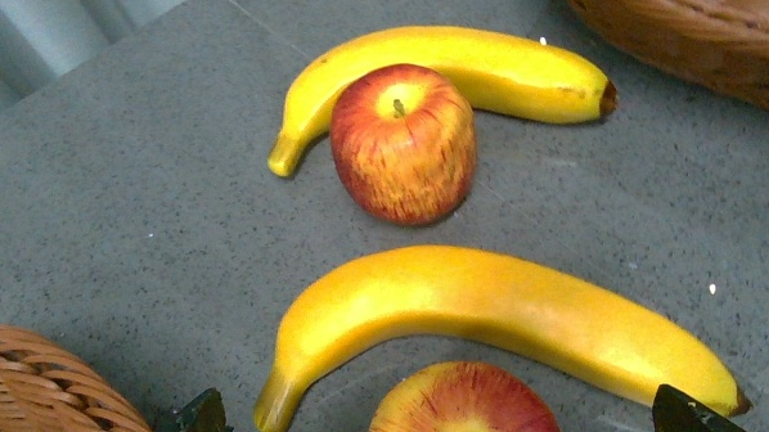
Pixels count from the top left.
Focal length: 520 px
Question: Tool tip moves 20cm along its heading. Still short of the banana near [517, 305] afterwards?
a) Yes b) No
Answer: b

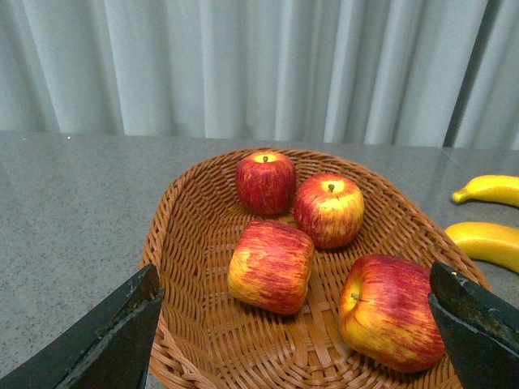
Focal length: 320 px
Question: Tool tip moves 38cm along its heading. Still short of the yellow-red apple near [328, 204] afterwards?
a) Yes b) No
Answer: b

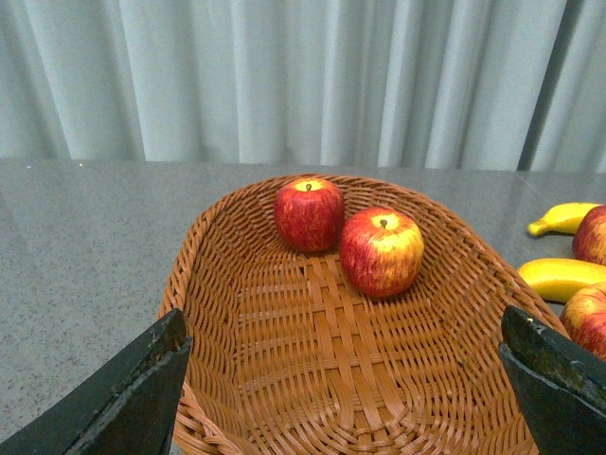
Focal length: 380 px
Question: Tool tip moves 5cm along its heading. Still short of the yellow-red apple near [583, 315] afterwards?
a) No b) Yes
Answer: b

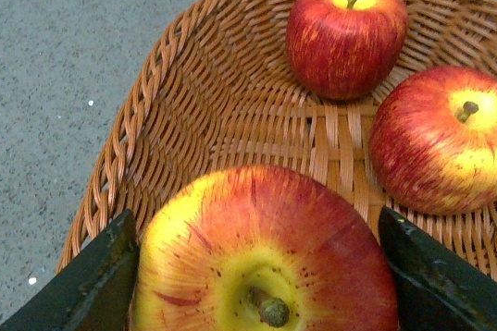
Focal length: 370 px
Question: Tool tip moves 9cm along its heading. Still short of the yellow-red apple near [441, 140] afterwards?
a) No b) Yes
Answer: a

